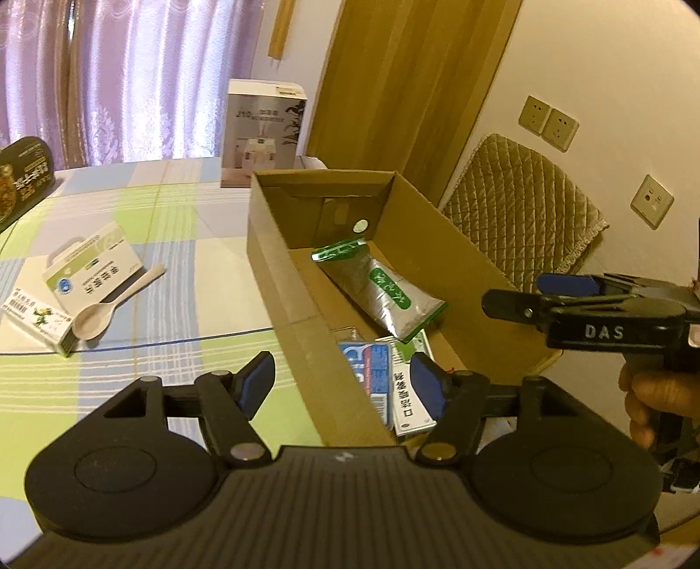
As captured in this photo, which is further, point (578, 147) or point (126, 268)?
point (578, 147)

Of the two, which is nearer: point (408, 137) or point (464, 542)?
point (464, 542)

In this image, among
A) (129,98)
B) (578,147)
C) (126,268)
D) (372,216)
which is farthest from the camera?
(129,98)

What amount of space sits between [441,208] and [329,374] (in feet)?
2.995

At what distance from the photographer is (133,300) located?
0.337 meters

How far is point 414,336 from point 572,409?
0.283 metres

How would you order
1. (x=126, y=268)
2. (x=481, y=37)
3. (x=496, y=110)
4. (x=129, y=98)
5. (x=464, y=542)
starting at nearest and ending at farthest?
1. (x=464, y=542)
2. (x=126, y=268)
3. (x=481, y=37)
4. (x=496, y=110)
5. (x=129, y=98)

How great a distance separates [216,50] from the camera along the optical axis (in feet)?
3.413

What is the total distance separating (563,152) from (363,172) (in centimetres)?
57.2

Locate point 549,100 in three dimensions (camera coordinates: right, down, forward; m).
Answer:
(0.523, -0.455, 0.616)

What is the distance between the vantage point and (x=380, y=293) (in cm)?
38.1

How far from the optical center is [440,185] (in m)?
0.987

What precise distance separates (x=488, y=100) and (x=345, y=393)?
3.065 feet

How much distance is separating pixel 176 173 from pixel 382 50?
0.514 meters

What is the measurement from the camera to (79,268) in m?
0.284

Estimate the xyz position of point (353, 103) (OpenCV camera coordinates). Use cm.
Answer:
(2.0, -40.3, 67.2)

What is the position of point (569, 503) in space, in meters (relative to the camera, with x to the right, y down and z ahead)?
(0.040, 0.040, 0.037)

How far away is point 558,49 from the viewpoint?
540 mm

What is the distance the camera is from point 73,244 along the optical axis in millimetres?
297

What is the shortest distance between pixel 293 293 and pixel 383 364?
101 millimetres

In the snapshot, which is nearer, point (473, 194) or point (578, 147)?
point (578, 147)

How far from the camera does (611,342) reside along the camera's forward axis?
11.4 centimetres

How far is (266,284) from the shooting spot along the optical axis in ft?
1.191
